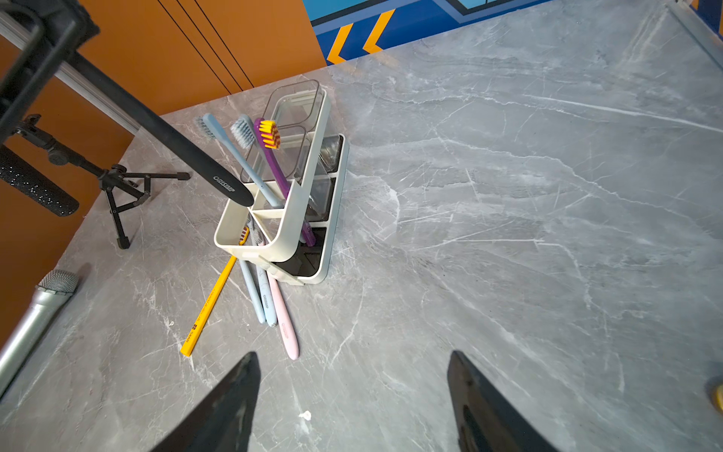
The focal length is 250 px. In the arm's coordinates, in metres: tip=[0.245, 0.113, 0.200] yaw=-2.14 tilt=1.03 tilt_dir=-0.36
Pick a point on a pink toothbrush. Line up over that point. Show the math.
Pink toothbrush: pixel (284, 322)
Where the gripper would land: (417, 374)
Error right in the image ≈ -0.152 m
Error up in the image ≈ 0.051 m
Image right, in the arm's axes = (cos(yaw), sin(yaw)) = (cos(-2.14), sin(-2.14)) = (-0.539, -0.842)
Image up, in the arm's axes = (-sin(yaw), cos(yaw)) = (0.842, -0.539)
Move = error right × image right + error up × image up = -0.152 × (-0.539, -0.842) + 0.051 × (0.842, -0.539) = (0.125, 0.100) m
Goal = tip + move = (0.245, 0.113) + (0.125, 0.100) = (0.370, 0.213) m
Distance to move = √(0.125² + 0.100²) = 0.160 m
Lined up already (within 0.02 m)? 0.160 ≥ 0.02, so no
